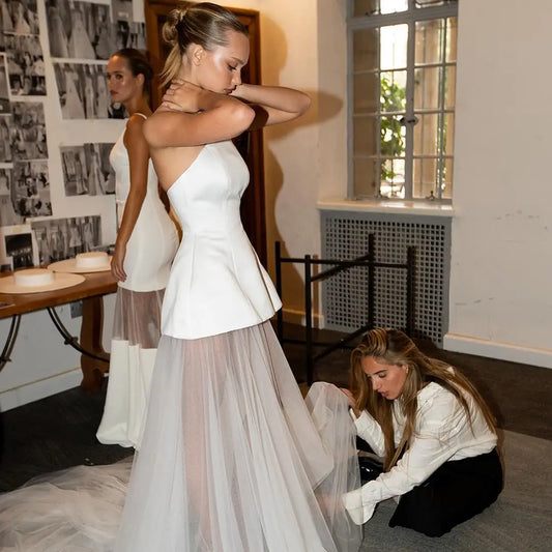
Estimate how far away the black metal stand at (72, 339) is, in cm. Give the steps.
Edges: (47, 307), (109, 364)
Actual size ≈ 39.5 cm
Size in pixels = √((109 - 47)² + (364 - 307)²) = 84 px
Focal length ≈ 690 px
Depth = focal length × actual size / size in pixels = 690 × 39.5 / 84 = 324.5 cm
